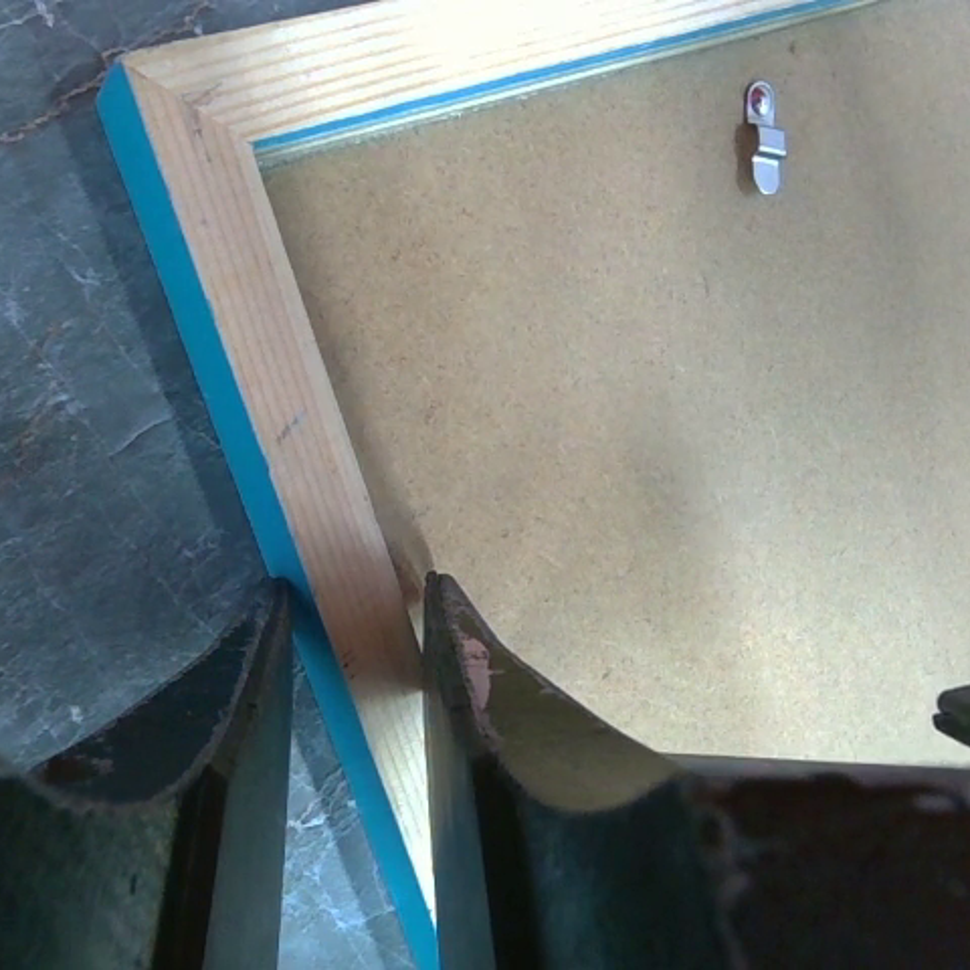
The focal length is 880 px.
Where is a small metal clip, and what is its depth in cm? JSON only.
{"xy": [756, 102], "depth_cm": 17.8}
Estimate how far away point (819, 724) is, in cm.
19.8
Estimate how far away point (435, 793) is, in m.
0.12
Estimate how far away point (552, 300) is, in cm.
16.1
